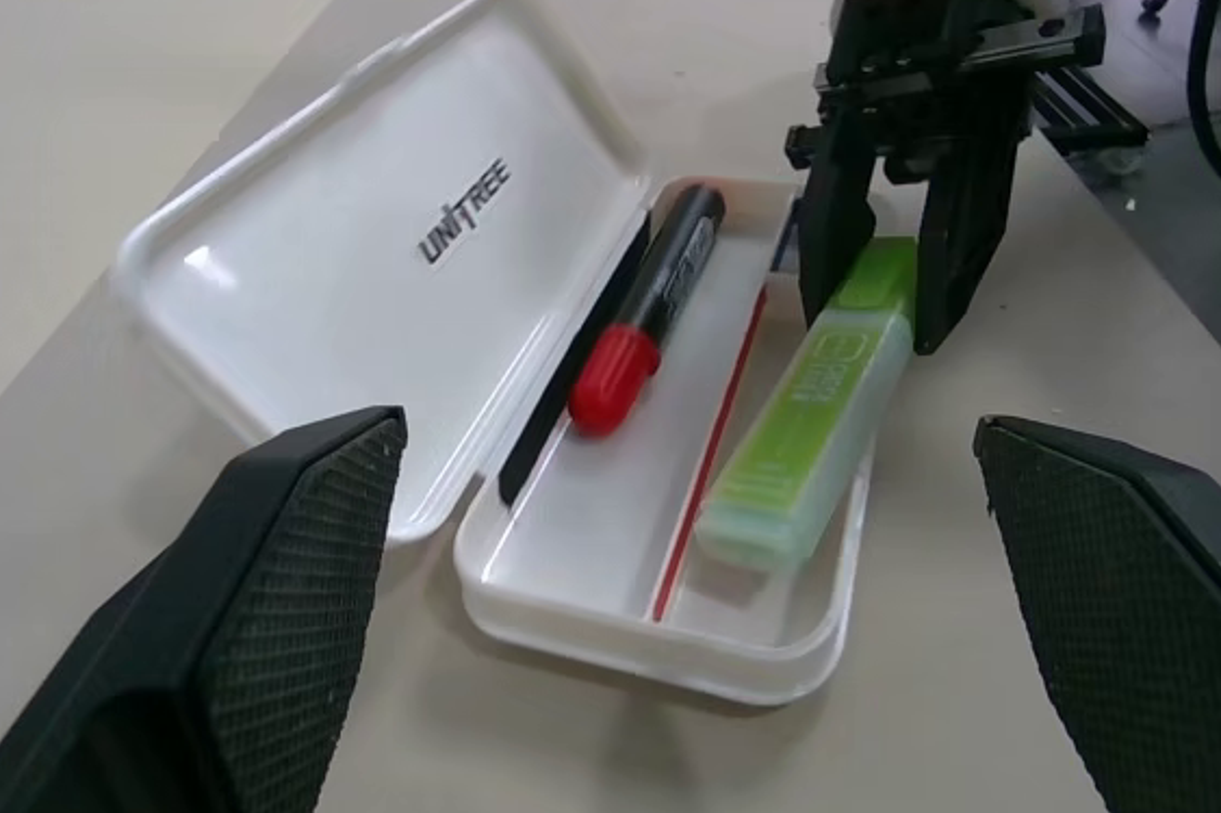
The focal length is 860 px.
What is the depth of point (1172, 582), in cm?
6.7
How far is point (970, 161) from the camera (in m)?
0.223
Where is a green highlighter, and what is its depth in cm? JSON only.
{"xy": [768, 508], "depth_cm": 17.7}
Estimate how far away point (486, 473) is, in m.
0.208
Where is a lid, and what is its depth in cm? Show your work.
Pixel: (410, 243)
Endpoints: (302, 112), (526, 411)
Size in pixels = √((526 − 302)² + (411 − 112)²) = 374 px
Physical size ≈ 9.0 cm
Depth = focal length × physical size / size in pixels = 860 × 9.0 / 374 = 20.7 cm
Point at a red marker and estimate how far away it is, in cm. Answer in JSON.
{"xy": [623, 360], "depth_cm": 23.4}
